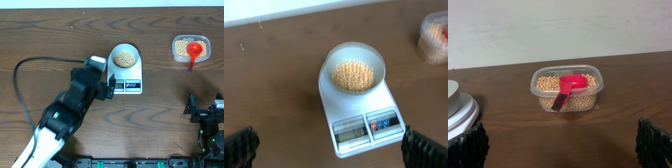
<question>From the tips of the fingers, how far is it to the bowl at pixel 379,70 in centimetres?</question>
<answer>25.1 cm</answer>
